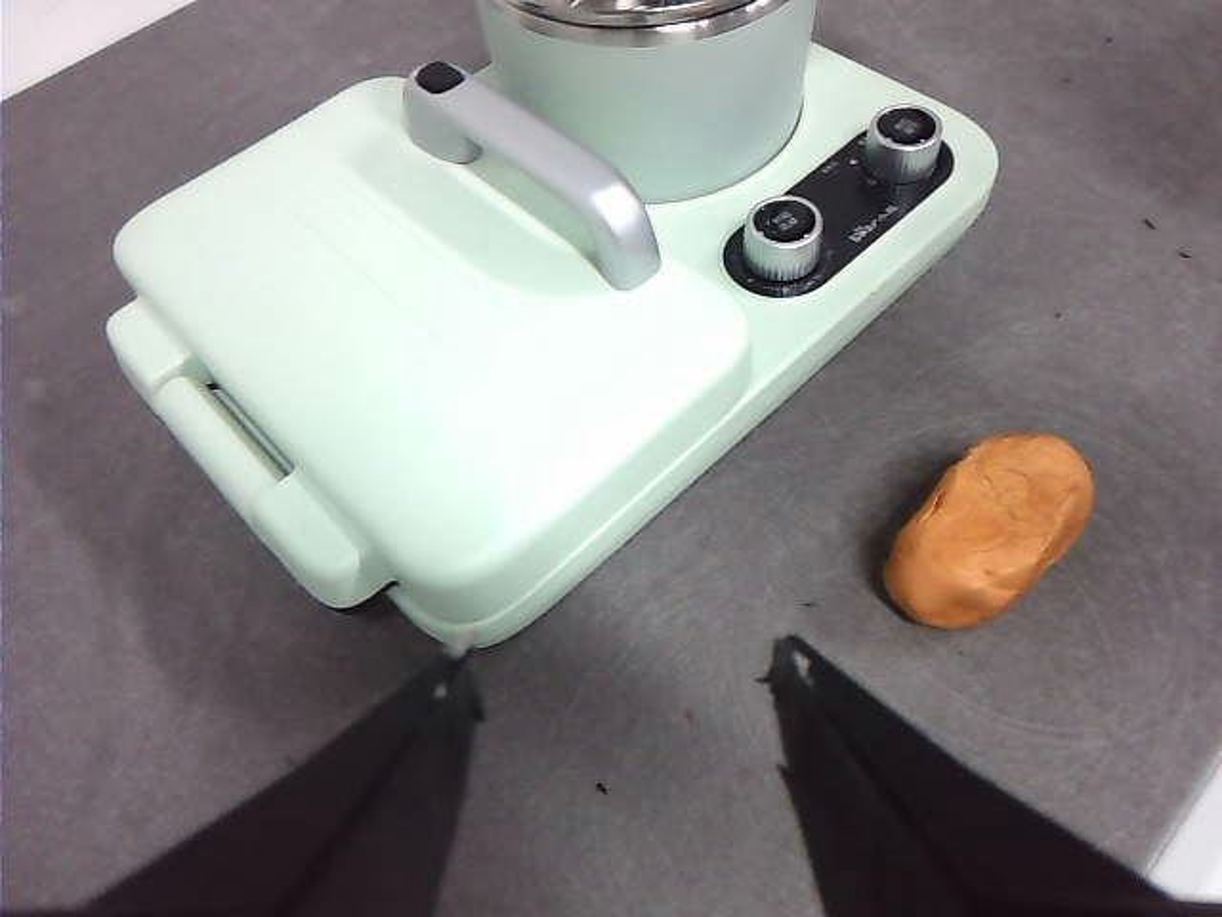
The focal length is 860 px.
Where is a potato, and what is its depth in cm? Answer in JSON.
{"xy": [1007, 507], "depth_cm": 32.7}
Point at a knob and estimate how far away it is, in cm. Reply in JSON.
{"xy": [783, 234], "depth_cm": 37.0}
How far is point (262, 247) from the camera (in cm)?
37.4
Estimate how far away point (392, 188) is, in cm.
38.8
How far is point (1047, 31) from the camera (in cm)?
55.3
